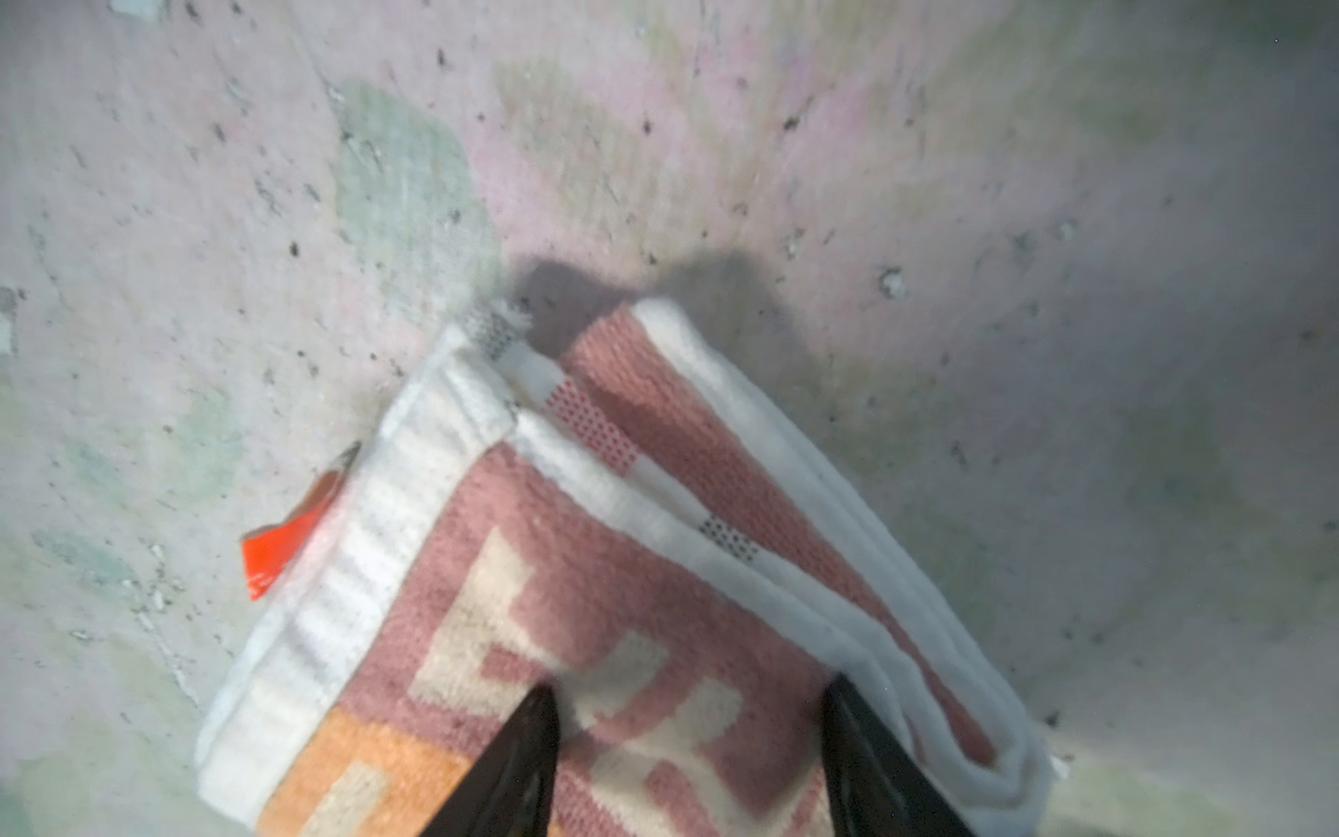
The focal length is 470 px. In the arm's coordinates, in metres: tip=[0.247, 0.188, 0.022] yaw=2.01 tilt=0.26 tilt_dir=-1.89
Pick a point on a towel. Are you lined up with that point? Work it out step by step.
Towel: at (588, 524)
Where the gripper would land: (678, 702)
Offset right in the image ≈ -0.014 m
Offset up in the image ≈ 0.039 m
Image right, in the arm's axes = (cos(yaw), sin(yaw)) = (cos(2.01), sin(2.01)) = (-0.425, 0.905)
Image up, in the arm's axes = (-sin(yaw), cos(yaw)) = (-0.905, -0.425)
Move = offset right · image right + offset up · image up = -0.014 · (-0.425, 0.905) + 0.039 · (-0.905, -0.425) = (-0.029, -0.029) m
Target = tip + move = (0.247, 0.188) + (-0.029, -0.029) = (0.218, 0.159) m
Distance to move = √((-0.029)² + (-0.029)²) = 0.041 m
Lined up (within 0.02 m)? 0.041 ≥ 0.02, so no
